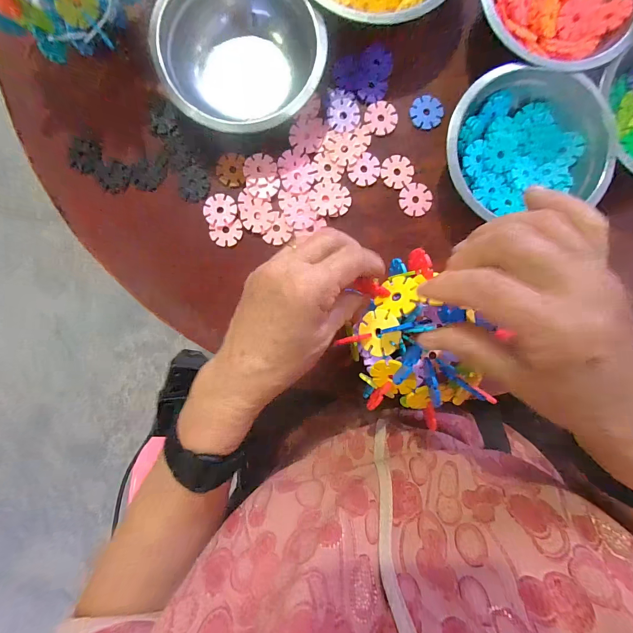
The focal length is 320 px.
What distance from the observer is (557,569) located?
0.545ft

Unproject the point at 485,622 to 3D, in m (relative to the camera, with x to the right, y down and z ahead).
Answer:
(0.079, 0.143, 0.149)

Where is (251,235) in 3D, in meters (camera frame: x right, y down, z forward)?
(-0.064, -0.080, 0.314)

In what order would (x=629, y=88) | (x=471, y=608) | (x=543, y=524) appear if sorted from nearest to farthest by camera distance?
(x=471, y=608), (x=543, y=524), (x=629, y=88)

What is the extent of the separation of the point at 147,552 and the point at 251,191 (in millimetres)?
296

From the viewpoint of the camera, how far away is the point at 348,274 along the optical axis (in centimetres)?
19.6

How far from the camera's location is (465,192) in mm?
281

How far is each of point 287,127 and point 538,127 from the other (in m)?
0.239

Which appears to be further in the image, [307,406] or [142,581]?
[307,406]

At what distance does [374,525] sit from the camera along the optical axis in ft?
0.619

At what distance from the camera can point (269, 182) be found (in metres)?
0.311

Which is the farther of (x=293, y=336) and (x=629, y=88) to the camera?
(x=629, y=88)

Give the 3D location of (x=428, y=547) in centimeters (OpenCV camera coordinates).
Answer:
(6.6, 13.6, 18.8)

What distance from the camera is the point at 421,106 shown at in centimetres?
31.5

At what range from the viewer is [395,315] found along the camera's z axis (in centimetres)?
21.6

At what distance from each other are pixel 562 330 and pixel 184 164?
12.97 inches

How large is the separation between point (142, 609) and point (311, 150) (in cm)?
37.2

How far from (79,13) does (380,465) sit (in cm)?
41.0

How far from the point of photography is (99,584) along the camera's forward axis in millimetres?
207

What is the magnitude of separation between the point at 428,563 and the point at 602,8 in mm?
479

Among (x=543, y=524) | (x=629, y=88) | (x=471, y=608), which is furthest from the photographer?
(x=629, y=88)

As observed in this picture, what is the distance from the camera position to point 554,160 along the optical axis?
0.307 m
